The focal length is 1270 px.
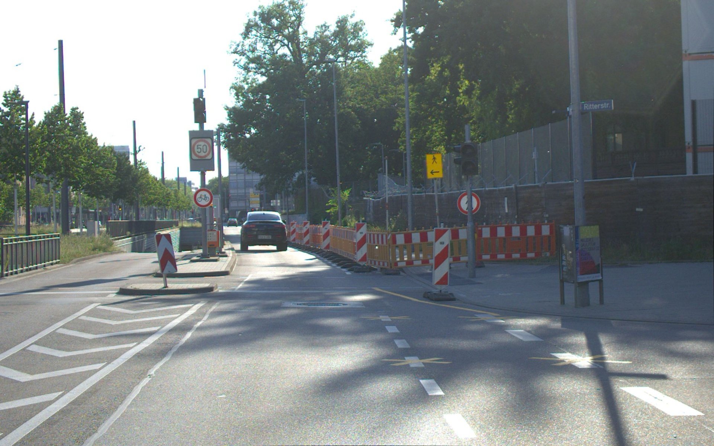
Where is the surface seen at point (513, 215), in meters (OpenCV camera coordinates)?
(4.63, -0.09, 37.26)

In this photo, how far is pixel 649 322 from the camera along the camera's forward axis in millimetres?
17778

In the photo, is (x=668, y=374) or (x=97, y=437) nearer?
(x=97, y=437)

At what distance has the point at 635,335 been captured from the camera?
16004 mm

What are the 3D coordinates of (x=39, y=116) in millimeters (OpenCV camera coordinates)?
(-10814, -3489, 43662)

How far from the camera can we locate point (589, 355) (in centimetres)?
1369

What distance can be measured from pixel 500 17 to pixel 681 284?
28.1 meters

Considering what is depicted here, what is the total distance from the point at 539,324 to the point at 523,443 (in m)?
9.82

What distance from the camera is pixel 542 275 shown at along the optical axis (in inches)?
1135

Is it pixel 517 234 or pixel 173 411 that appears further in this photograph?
pixel 517 234

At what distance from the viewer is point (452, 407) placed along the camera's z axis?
9867 millimetres

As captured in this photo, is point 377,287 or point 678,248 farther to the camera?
point 678,248

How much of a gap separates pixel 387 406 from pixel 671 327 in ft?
26.9

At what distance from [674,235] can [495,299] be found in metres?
10.8

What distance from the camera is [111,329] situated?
56.2 feet

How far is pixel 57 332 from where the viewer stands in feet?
54.7

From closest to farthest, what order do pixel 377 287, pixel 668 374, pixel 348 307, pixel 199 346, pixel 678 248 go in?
1. pixel 668 374
2. pixel 199 346
3. pixel 348 307
4. pixel 377 287
5. pixel 678 248

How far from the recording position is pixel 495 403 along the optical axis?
1008cm

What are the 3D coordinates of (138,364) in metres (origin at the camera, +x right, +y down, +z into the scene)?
(-2.22, 1.48, 13.04)

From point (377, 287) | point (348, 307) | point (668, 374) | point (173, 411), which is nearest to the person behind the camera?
point (173, 411)

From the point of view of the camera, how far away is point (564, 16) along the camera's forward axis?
172ft

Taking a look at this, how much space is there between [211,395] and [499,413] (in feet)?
8.40

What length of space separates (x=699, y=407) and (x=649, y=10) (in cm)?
4404
